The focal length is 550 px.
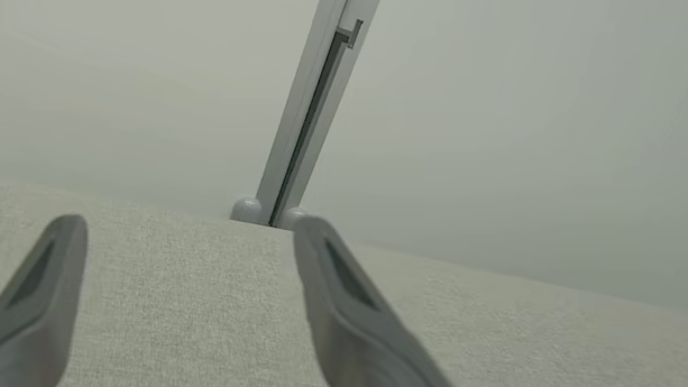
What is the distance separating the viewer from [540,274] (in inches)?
36.45

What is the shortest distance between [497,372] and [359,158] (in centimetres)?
44.5

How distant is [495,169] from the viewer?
0.83 meters

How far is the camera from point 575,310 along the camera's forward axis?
51.2 centimetres

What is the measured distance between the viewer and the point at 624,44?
781 millimetres

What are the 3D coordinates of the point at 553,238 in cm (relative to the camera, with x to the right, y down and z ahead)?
(29.9, 6.8, 90.1)

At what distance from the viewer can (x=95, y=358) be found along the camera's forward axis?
0.827 feet

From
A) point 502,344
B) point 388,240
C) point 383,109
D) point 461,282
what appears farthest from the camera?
point 388,240

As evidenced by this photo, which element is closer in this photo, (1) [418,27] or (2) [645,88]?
(1) [418,27]

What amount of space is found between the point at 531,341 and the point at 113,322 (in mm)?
291

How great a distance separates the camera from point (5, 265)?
28.6 centimetres

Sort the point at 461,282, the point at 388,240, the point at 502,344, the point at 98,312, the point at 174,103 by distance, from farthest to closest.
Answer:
1. the point at 388,240
2. the point at 174,103
3. the point at 461,282
4. the point at 502,344
5. the point at 98,312

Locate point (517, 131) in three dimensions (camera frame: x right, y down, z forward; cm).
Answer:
(22.4, -8.1, 80.8)

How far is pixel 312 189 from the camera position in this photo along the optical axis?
2.574 feet

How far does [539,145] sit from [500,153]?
53 mm

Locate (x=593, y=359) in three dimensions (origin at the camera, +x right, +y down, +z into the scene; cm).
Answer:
(16.9, 11.7, 43.1)

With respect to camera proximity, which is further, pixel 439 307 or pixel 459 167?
pixel 459 167

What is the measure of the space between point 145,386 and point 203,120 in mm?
495

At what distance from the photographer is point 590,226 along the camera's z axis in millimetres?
904

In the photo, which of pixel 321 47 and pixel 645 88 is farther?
pixel 645 88

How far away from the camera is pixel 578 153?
0.84 m

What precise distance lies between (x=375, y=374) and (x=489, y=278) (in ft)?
1.55

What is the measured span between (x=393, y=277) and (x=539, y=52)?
44.5 cm
